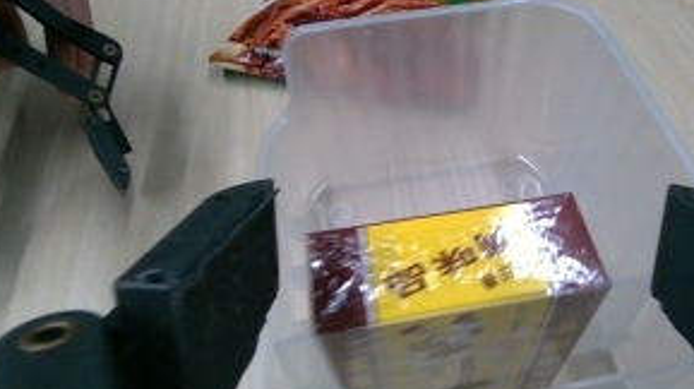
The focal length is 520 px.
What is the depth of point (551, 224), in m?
0.11
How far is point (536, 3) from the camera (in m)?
0.21
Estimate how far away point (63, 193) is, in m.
0.27
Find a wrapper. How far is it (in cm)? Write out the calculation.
Position in the image: (459, 294)
Edges: (315, 331), (607, 285)
Size in the image = sqrt((607 - 315)^2 + (331 - 285)^2) = 296 px
Physical size: about 5.7 cm
Distance = focal length * physical size / size in the image = 520 * 5.7 / 296 = 10.0 cm
